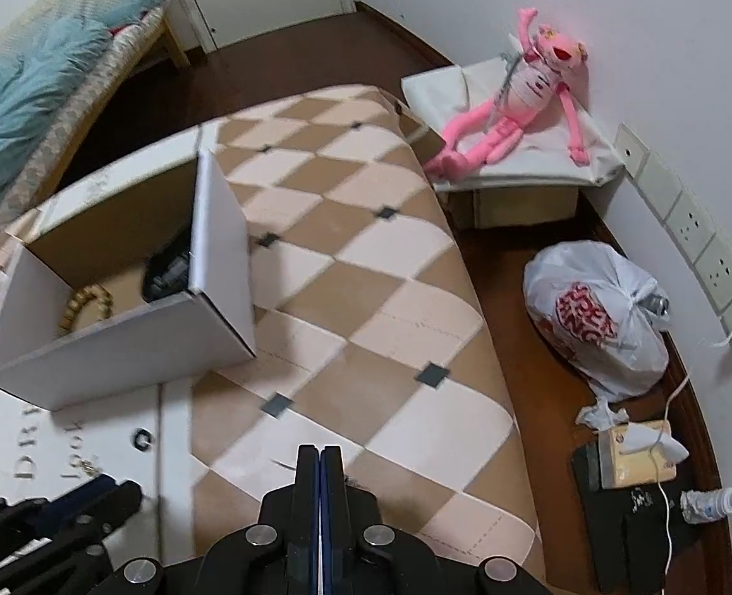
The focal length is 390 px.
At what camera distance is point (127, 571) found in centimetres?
5.1

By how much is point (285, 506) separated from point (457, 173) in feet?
2.04

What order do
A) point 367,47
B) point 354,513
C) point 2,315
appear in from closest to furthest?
point 354,513
point 2,315
point 367,47

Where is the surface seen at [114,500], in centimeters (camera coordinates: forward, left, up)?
(13.7, 11.8, -9.3)

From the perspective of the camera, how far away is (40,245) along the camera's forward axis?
22.7 cm

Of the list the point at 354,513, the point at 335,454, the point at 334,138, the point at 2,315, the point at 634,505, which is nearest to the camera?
the point at 354,513

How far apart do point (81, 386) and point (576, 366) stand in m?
0.67

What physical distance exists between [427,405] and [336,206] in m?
0.16

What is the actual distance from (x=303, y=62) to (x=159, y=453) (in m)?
1.76

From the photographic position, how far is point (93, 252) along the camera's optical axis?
25.3 centimetres

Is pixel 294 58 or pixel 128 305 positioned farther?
pixel 294 58

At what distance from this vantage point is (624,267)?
54.1 cm

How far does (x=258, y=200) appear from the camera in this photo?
0.29 metres

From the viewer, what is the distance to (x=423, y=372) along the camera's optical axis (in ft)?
0.65

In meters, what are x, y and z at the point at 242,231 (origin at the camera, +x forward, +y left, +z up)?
(0.259, 0.084, 0.047)

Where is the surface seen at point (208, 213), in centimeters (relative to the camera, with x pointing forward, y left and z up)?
(19.0, 8.1, 4.6)

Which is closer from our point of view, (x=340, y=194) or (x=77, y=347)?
(x=77, y=347)

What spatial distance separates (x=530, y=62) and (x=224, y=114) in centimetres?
113.3

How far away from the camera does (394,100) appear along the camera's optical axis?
0.42 meters

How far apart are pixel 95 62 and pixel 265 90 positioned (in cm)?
69.0

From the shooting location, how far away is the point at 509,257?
77.5cm

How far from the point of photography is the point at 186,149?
1.202 feet

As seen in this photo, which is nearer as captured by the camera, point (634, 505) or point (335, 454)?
point (335, 454)
